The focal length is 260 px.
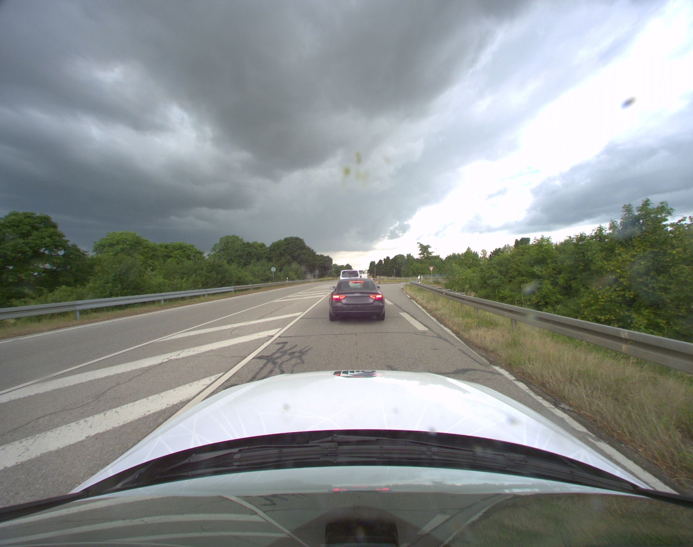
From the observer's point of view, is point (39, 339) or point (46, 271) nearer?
point (39, 339)

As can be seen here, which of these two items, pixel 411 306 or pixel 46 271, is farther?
pixel 46 271

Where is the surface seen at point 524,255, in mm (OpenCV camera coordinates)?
(15130, -1398, 22621)

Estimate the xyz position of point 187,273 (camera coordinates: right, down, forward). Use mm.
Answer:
(-12430, 125, 19603)

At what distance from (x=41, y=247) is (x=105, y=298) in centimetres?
2330

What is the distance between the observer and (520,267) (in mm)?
21805

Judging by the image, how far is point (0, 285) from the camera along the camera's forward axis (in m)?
24.1

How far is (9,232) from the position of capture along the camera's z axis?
24146 mm

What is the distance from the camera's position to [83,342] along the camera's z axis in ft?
19.9

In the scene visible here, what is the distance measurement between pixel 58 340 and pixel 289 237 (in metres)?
67.3

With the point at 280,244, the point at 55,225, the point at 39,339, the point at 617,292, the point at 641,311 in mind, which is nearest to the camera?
the point at 39,339

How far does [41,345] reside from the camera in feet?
19.3

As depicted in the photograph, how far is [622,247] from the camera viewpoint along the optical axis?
14.2 metres

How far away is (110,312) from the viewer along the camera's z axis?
1050 cm

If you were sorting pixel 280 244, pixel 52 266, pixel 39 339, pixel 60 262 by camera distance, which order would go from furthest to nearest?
pixel 280 244 > pixel 52 266 > pixel 60 262 > pixel 39 339

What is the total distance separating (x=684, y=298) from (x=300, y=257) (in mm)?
67278

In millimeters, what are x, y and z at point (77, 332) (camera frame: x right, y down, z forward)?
(-7764, 1684, 7353)

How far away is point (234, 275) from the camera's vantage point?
2380 cm

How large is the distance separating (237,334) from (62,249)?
38318 mm

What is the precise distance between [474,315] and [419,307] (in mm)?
3779

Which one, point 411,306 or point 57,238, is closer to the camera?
point 411,306

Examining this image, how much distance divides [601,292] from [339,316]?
13.3 m

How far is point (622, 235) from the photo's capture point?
14051 mm
